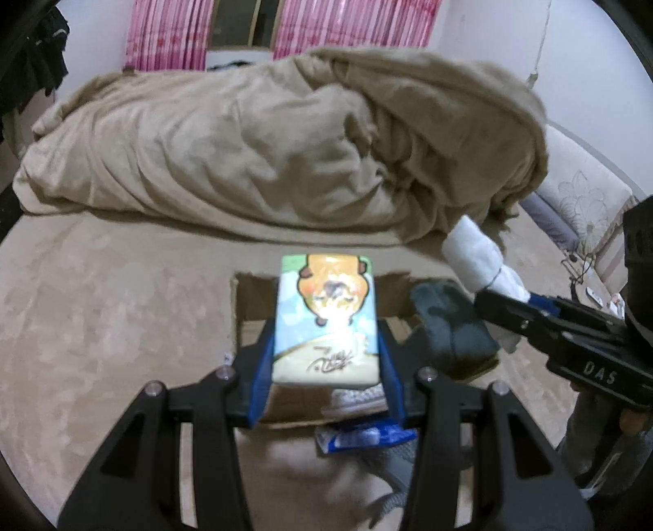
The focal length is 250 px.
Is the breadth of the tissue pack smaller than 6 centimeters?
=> Yes.
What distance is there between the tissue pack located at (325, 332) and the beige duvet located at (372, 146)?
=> 33.8 centimeters.
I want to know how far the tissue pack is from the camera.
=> 9.7 centimeters.
